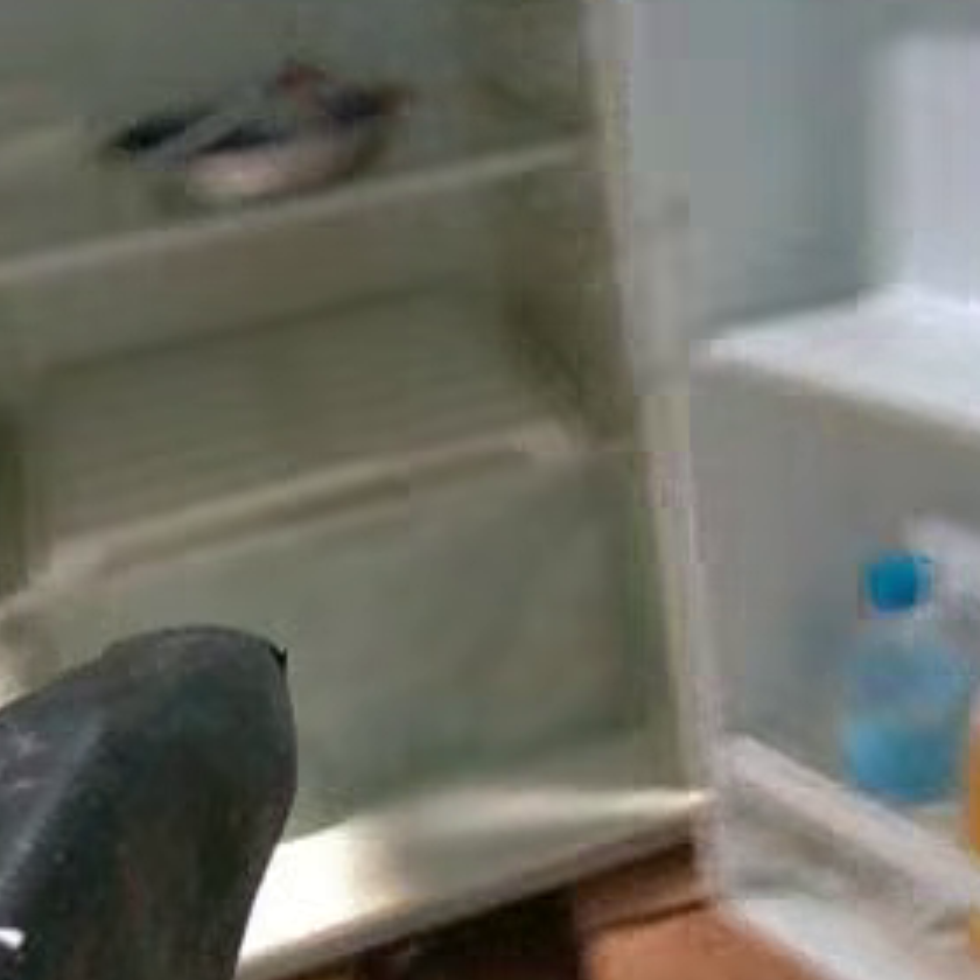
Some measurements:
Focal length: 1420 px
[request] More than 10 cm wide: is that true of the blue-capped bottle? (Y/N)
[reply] N
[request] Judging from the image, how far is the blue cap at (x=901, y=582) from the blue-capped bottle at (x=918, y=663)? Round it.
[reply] It comes to 4 cm.
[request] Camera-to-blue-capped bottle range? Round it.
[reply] Roughly 65 cm.
